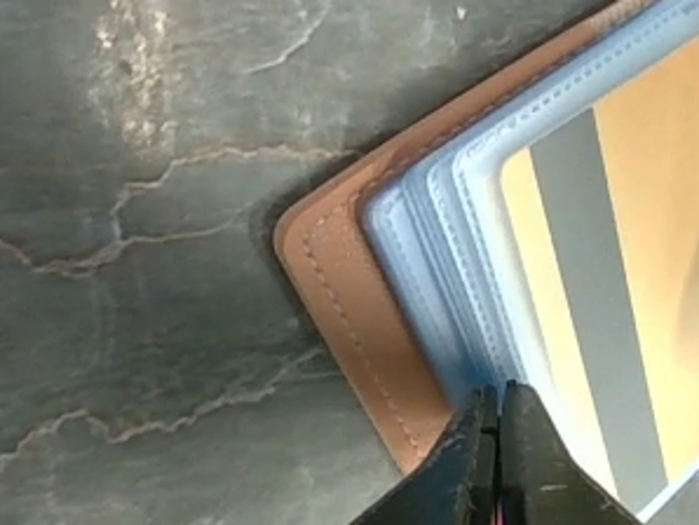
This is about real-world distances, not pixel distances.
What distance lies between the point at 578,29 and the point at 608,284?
1.69 inches

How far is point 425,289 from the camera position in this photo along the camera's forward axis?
0.138 meters

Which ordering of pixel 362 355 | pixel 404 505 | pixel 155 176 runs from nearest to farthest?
pixel 404 505 → pixel 155 176 → pixel 362 355

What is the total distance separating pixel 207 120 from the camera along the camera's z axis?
0.389 ft

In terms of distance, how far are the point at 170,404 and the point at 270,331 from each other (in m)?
0.017

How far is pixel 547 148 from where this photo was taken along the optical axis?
0.453 ft

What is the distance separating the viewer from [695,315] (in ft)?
0.546

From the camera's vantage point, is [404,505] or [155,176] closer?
[404,505]

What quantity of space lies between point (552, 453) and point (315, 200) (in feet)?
0.153

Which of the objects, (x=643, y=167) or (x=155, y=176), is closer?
(x=155, y=176)

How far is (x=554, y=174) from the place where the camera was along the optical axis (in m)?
0.140

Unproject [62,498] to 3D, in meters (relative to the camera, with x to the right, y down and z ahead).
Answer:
(-0.037, 0.031, 0.126)

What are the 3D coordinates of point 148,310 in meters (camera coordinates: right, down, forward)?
(-0.025, 0.006, 0.123)

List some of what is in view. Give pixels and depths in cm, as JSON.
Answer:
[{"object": "yellow card", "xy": [648, 268], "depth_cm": 15.6}]

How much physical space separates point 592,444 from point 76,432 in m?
0.088

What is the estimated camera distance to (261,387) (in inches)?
5.32

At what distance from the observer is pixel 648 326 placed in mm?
161

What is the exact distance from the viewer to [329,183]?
129 mm
